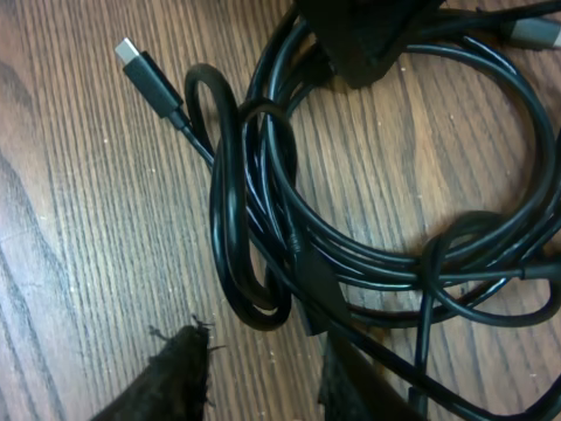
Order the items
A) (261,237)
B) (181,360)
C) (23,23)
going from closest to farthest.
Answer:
(181,360) → (261,237) → (23,23)

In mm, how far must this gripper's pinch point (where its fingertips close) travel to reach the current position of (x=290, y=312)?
61

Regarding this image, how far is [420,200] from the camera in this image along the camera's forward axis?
15.9 centimetres

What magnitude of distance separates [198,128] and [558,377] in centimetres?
17.2

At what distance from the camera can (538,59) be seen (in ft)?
0.540

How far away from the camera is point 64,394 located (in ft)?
0.498

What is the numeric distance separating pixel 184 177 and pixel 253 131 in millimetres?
36

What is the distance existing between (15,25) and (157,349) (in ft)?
0.515

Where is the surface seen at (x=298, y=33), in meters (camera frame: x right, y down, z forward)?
(0.007, -0.072, 0.154)

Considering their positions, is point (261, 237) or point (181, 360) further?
point (261, 237)

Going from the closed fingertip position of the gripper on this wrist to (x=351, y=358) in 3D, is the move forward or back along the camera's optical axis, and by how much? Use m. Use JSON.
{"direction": "back", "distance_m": 0.019}

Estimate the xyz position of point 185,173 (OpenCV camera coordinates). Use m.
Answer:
(-0.041, -0.016, 0.160)

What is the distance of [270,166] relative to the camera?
147 mm

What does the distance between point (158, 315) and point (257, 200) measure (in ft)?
0.208

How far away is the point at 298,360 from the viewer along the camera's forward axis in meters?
0.153

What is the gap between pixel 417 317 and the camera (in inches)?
5.98

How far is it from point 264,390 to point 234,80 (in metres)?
0.130

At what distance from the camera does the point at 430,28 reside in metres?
0.156

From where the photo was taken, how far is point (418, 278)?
0.146 m

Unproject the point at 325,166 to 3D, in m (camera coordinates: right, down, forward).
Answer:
(0.019, -0.018, 0.160)

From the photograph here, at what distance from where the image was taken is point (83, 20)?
16.6 centimetres

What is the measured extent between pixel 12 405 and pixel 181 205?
4.23 inches

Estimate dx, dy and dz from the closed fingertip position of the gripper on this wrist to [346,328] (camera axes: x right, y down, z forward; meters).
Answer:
(0.026, 0.007, 0.040)

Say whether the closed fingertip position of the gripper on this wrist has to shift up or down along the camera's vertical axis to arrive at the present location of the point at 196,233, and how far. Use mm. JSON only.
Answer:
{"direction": "up", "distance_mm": 25}

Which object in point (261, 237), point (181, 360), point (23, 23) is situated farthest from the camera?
point (23, 23)

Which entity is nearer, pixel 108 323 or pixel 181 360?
pixel 181 360
